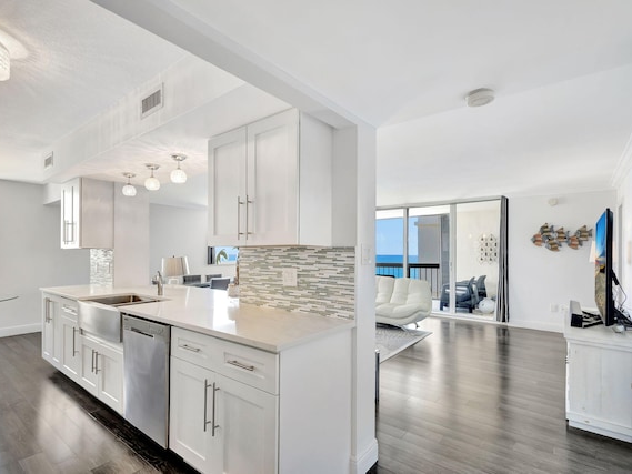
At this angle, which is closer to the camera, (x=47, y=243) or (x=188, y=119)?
(x=188, y=119)

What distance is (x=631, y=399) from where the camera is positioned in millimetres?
2409

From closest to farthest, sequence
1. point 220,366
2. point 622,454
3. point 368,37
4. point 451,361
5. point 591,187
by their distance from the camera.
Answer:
point 368,37
point 220,366
point 622,454
point 451,361
point 591,187

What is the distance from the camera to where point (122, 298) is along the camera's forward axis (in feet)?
11.2

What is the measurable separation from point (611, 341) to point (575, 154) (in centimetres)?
204

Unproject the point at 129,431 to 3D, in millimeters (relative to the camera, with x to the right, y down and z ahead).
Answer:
(-1335, 1391, 2421)

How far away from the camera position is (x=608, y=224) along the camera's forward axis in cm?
265

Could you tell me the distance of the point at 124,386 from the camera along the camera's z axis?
2.39 m

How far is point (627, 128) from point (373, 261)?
247 centimetres

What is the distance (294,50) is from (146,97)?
1.38 metres

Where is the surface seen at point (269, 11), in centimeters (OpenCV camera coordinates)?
(-16, -76, 115)

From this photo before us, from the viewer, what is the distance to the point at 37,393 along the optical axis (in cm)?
304

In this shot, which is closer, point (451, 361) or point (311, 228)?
point (311, 228)

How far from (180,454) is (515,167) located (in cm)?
438

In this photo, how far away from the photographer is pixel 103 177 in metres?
3.71

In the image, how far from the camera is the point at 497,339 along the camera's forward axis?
5084 mm

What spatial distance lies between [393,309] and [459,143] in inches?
116

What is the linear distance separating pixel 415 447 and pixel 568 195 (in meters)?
5.22

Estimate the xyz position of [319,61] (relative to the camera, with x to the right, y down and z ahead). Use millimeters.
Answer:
(14, -744, 1451)

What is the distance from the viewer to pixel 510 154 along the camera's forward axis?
3.63m

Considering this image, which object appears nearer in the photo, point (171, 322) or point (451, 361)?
point (171, 322)

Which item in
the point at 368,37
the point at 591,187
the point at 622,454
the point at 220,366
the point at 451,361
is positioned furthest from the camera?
the point at 591,187

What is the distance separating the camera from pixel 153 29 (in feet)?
3.78
